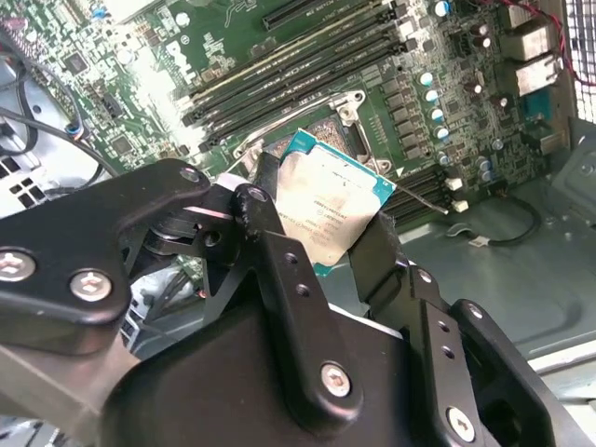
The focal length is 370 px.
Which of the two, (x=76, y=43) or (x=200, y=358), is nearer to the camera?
(x=200, y=358)

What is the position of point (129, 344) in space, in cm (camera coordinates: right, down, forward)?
(-14.4, 10.6, 31.6)

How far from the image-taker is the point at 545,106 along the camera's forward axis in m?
0.251

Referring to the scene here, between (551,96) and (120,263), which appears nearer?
(120,263)

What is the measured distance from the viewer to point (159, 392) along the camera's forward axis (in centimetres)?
5.5

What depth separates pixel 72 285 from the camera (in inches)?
2.40

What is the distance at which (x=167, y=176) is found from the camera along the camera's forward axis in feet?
0.333

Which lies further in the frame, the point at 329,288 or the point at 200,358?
the point at 329,288

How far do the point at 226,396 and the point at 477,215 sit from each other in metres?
0.277

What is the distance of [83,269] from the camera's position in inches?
2.53

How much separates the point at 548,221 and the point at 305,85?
18.8 centimetres

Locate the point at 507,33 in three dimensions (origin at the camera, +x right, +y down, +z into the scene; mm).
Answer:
(132, -116, 227)

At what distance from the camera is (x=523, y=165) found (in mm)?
284

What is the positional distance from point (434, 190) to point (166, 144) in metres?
0.208

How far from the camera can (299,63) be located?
0.244 m

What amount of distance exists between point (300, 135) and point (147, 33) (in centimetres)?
16.4

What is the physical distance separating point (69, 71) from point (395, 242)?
0.244m

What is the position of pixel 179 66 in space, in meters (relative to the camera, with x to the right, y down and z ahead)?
(-0.079, -0.103, 0.246)

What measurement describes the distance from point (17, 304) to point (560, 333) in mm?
212

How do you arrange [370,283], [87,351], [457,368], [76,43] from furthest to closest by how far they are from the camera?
[76,43] → [370,283] → [457,368] → [87,351]

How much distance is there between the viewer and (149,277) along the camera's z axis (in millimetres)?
350

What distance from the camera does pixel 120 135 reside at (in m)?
0.267

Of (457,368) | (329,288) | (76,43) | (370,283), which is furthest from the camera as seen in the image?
(329,288)
